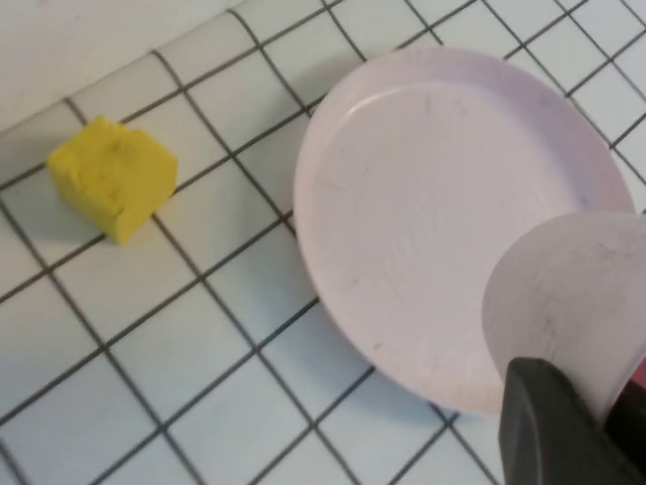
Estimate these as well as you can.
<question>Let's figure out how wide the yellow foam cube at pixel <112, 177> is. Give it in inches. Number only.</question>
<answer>1.8</answer>
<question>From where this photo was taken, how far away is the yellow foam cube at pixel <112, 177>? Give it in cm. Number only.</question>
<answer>25.1</answer>
